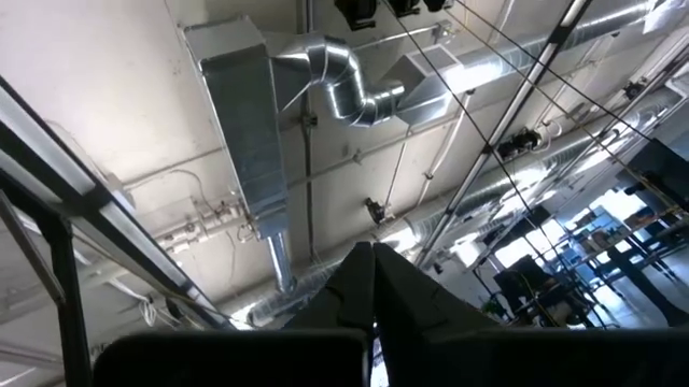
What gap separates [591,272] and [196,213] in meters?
5.57

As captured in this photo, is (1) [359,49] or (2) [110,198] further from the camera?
(1) [359,49]

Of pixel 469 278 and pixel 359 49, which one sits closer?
pixel 359 49

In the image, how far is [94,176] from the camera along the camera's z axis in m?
1.34

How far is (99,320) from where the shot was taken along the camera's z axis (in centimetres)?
341.0

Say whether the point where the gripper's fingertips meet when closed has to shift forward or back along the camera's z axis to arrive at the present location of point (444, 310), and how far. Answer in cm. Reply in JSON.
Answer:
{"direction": "back", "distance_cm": 4.5}

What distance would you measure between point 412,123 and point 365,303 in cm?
272.1

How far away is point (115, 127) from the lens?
6.351 ft

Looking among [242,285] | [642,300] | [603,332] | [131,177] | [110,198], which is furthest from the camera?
[642,300]

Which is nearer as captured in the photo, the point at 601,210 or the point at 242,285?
the point at 242,285

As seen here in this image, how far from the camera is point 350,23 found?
80.63 inches

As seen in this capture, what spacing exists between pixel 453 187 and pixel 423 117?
2.44m

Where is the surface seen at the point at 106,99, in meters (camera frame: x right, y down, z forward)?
(-1.220, -0.498, 1.791)

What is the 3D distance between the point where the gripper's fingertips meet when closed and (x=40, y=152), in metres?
1.43

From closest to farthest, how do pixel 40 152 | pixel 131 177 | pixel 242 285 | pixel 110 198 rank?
pixel 40 152, pixel 110 198, pixel 131 177, pixel 242 285

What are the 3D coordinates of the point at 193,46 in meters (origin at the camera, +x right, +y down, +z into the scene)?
(-0.650, -0.651, 1.517)

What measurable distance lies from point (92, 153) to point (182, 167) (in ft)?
1.74

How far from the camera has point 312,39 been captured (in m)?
1.88

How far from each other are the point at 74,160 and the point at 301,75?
112.5cm

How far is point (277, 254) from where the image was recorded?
3634mm

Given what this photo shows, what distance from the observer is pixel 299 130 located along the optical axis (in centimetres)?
255.2

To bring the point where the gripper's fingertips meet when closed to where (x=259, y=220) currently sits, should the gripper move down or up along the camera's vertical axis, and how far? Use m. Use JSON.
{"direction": "down", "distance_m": 0.182}

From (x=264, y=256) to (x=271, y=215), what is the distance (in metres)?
1.29

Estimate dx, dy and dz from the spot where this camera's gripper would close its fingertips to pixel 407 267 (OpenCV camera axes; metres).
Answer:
(0.006, -0.001, -0.023)

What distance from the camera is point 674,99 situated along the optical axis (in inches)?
196.09

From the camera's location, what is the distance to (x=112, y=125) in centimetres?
191.4

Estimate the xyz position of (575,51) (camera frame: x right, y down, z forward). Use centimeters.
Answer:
(228.0, -141.4, 337.9)
